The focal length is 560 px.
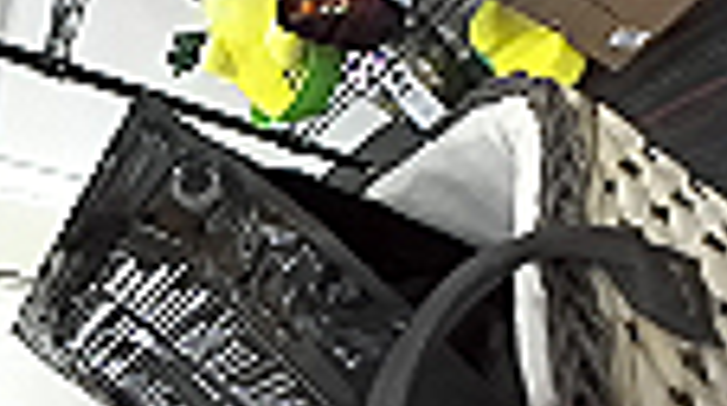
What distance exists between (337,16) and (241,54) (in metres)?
0.165

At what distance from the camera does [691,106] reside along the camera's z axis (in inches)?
42.88

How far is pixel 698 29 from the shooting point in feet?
2.971

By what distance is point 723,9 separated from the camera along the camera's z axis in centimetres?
88.6

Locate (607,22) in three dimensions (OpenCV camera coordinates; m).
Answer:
(0.349, -0.260, 0.892)

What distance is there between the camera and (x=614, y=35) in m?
0.913

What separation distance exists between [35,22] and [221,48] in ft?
2.164

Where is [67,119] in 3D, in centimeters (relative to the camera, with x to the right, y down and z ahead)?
(-83.7, -24.0, 150.5)

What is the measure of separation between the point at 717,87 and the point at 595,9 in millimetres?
330

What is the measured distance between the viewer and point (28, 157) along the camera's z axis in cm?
160.2

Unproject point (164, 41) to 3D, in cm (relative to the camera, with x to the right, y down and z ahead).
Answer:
(-46.8, -37.9, 128.9)

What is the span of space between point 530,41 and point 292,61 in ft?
1.280

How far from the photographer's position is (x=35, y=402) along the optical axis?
2712 mm

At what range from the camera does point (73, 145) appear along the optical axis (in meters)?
1.591

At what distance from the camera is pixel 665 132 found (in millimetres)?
1101

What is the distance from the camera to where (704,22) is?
0.900 metres

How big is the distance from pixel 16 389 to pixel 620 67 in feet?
10.011
